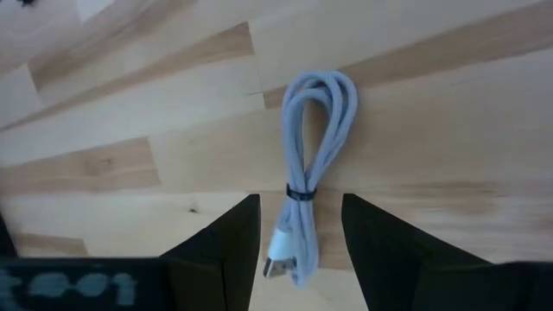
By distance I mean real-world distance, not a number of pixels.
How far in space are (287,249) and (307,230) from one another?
0.047 feet

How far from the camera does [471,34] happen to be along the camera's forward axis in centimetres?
9.7

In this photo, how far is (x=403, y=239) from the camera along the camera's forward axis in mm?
68

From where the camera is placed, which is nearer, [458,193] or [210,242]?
[210,242]

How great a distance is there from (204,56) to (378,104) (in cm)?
9.6

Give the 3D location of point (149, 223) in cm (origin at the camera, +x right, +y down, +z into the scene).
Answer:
(-10.2, 5.2, 22.1)

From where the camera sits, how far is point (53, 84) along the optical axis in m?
0.237

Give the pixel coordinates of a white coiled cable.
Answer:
[313,137]

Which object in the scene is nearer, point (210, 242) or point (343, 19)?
point (210, 242)

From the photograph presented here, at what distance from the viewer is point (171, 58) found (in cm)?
16.5

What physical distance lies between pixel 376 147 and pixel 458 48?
1.85 inches

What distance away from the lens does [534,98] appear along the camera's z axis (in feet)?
0.307

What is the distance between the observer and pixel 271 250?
13.6 cm

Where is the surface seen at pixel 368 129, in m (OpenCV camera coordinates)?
(0.039, -0.013, 0.122)

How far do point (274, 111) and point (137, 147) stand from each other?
0.389ft

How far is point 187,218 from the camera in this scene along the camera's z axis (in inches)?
7.77

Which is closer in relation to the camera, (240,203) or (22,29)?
(240,203)

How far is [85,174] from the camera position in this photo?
0.252 m
